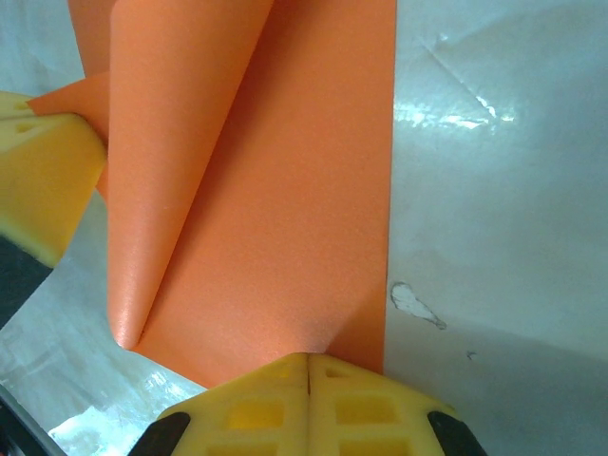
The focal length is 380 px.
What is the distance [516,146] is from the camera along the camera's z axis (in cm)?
5.6

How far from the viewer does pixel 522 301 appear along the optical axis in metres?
0.061

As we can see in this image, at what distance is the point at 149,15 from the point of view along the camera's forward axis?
60 millimetres

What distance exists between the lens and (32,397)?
0.264 metres

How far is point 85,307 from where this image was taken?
6.57 inches

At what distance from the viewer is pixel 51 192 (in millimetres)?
97

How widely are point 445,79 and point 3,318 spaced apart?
126 mm

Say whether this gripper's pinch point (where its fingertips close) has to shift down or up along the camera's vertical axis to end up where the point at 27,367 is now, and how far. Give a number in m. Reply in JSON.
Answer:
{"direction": "down", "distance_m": 0.057}

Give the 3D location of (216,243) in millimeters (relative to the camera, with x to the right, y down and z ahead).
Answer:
(-23, 3, 98)

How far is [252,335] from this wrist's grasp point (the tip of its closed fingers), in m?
0.019

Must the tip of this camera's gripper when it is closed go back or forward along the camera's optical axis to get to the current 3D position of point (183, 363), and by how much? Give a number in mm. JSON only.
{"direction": "forward", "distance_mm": 33}

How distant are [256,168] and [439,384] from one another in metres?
0.059

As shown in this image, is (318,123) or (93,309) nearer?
(318,123)

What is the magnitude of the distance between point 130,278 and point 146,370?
0.210 ft

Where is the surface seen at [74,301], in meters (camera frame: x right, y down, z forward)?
(-0.107, 0.032, 0.172)

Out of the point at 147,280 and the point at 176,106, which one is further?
the point at 147,280

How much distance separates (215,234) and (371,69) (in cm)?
5.6

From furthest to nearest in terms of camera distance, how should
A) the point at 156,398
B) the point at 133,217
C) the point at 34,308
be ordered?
the point at 34,308 → the point at 156,398 → the point at 133,217

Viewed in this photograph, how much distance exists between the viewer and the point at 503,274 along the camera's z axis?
0.062 meters

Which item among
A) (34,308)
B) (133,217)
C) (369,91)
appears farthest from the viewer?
(34,308)

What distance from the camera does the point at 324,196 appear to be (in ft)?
0.251

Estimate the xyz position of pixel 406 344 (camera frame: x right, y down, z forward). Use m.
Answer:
(0.021, 0.023, 0.076)

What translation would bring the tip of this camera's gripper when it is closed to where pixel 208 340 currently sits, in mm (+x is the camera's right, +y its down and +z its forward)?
(-30, -2, 21)

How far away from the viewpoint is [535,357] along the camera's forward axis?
2.46 inches

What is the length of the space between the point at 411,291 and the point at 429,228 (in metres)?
0.013

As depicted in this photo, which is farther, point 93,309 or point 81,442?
point 81,442

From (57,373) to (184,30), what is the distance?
9.09 inches
